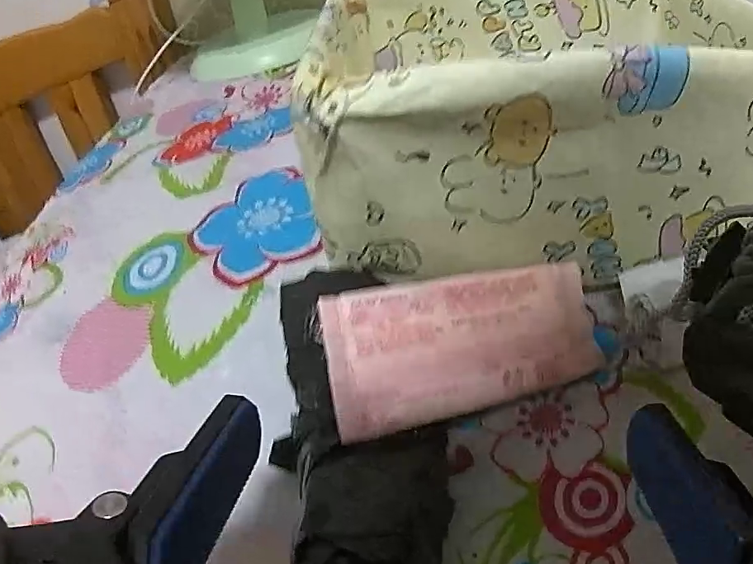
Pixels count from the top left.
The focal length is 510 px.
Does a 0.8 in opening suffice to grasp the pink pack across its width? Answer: no
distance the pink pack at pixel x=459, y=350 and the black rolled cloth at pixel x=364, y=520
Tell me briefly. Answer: My estimate is 2.1 in.
